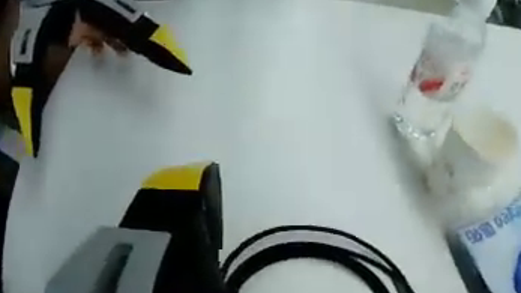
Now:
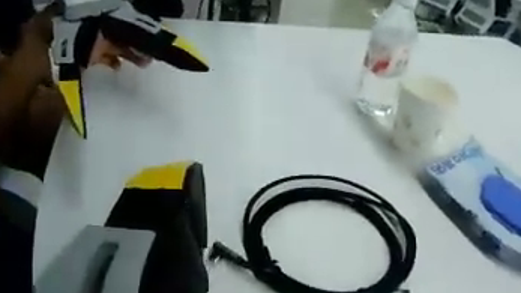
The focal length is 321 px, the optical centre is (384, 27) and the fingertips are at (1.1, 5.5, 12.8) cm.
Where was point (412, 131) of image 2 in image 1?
[452, 180]
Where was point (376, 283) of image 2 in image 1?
out of view
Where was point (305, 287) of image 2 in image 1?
out of view
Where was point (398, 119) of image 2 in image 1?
[439, 158]
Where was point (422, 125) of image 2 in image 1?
[467, 176]
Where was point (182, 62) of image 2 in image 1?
[163, 59]
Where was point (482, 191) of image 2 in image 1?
[517, 267]
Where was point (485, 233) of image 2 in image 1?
out of view
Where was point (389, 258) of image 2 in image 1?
out of view
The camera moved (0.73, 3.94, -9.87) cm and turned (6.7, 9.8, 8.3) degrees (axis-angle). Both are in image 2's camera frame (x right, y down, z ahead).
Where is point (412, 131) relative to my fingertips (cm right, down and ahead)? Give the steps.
Same point in image 1: (452, 180)
Lens distortion: too large to triangulate
Depth by eye ≈ 34.4 cm
Right of the camera ≈ 3.1 cm
Down from the camera ≈ 11.6 cm
Offset = (right, down, depth) − fingertips = (3.1, 11.6, 34.4) − (1.1, 5.5, 12.8) = (2.0, 6.1, 21.6) cm
Between the fingers? no
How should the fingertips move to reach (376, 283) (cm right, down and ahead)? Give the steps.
Same point in image 1: out of view, so can't triangulate
Depth by eye ≈ 17.3 cm
Right of the camera ≈ -0.6 cm
Down from the camera ≈ 18.1 cm
Offset = (right, down, depth) − fingertips = (-0.6, 18.1, 17.3) − (1.1, 5.5, 12.8) = (-1.7, 12.6, 4.5) cm
Between the fingers? no
